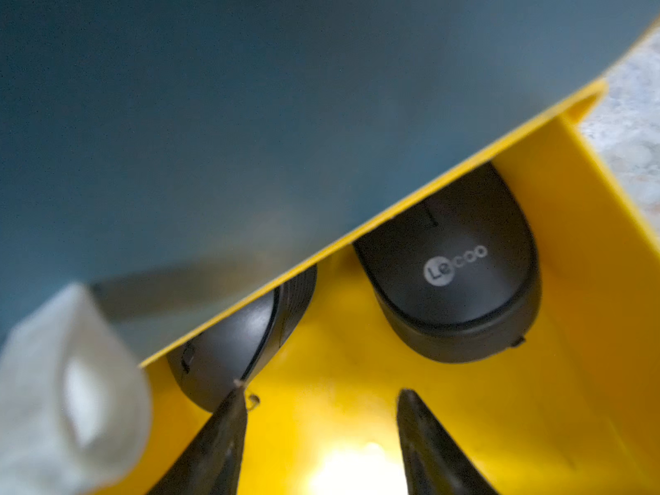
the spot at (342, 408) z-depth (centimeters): 16.3
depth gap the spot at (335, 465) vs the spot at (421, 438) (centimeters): 8.8
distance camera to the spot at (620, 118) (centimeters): 17.6
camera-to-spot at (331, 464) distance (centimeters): 16.0
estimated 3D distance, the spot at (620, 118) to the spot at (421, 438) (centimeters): 23.0
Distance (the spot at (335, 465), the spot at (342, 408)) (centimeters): 2.9
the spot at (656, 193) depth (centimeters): 16.3
